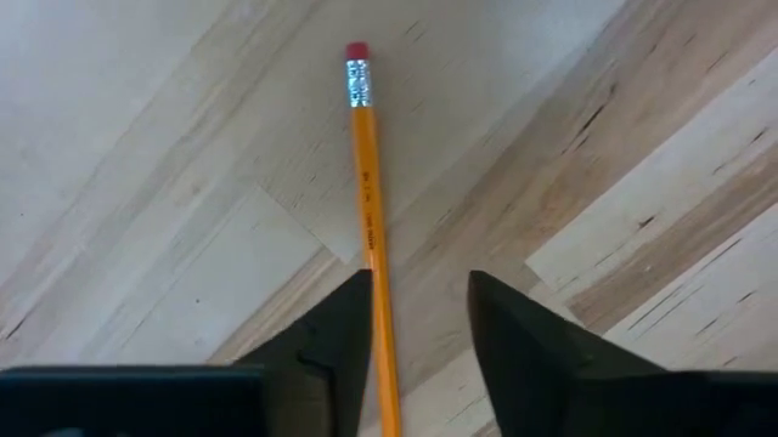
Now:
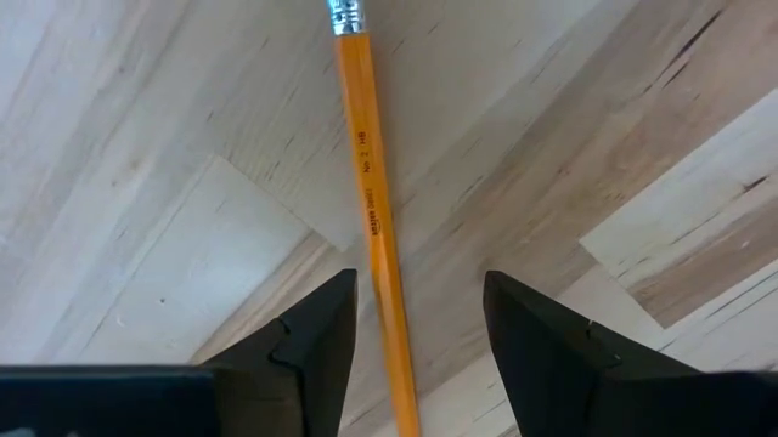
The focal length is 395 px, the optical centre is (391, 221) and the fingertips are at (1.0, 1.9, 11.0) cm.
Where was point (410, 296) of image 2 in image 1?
[396, 303]
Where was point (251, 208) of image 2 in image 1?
[278, 227]
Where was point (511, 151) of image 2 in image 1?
[470, 192]
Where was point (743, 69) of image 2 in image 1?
[625, 142]
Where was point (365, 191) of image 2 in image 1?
[365, 215]
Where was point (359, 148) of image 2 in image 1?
[363, 184]
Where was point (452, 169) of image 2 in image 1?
[430, 202]
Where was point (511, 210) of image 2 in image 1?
[473, 235]
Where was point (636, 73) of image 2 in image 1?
[554, 141]
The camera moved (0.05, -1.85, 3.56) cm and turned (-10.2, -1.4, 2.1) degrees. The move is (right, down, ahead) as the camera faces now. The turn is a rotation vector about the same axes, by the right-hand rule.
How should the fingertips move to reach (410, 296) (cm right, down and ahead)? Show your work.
In image 1: (396, 303)
Lens distortion: small
Without the rotation = (396, 303) rotated by (10.2, 1.4, -2.1) degrees = (407, 231)
Disparity in y = 231 − 296 = -65 px
Pixels from centre = 231 − 221 = 10 px
Depth = (focal length × move down − pixels from centre × move ahead) / disparity = (395 × (-1.85) − 10 × 3.56) / (-65) = (-730.75 − 35.6) / (-65) = -766.35 / (-65) = 11.8 cm
Right of the camera = (x − centre x) × depth / focal length = (410 − 391) × 11.8 / 395 = 0.6 cm
Down from the camera = (y − centre y) × depth / focal length = (296 − 221) × 11.8 / 395 = 2.2 cm
From the fingertips = (right, down, depth) − fingertips = (0.6, 2.2, 11.8) − (1.0, 1.9, 11.0) = (-0.4, 0.3, 0.8) cm
If I closed now, would that point be between the fingertips? maybe
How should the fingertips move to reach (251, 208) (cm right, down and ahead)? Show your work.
In image 1: (278, 227)
Lens distortion: small
Without the rotation = (278, 227) rotated by (10.2, 1.4, -2.1) degrees = (286, 160)
Disparity in y = 160 − 208 = -48 px
Pixels from centre = 160 − 221 = -61 px
Depth = (focal length × move down − pixels from centre × move ahead) / disparity = (395 × (-1.85) − (-61) × 3.56) / (-48) = (-730.75 − (-217.16)) / (-48) = -513.59 / (-48) = 10.7 cm
Right of the camera = (x − centre x) × depth / focal length = (251 − 391) × 10.7 / 395 = -3.8 cm
Down from the camera = (y − centre y) × depth / focal length = (208 − 221) × 10.7 / 395 = -0.4 cm
From the fingertips = (right, down, depth) − fingertips = (-3.8, -0.4, 10.7) − (1.0, 1.9, 11.0) = (-4.8, -2.3, -0.3) cm
If I closed now, would that point be between the fingertips? no
